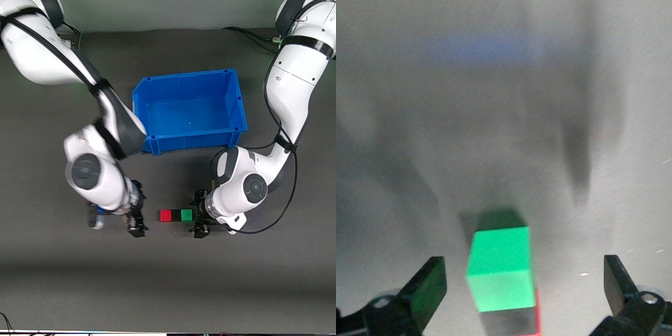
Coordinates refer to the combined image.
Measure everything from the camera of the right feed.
Operator: How big is the sideways gap from the hand to the green cube at column 500, row 269, and which way? No need to be exact. Say it as you would aloud.
Robot: One centimetre left
Operator: What's the distance to the green cube at column 500, row 269 from the camera position? No need to be exact. Say it as you would aloud.
Robot: Fourteen centimetres
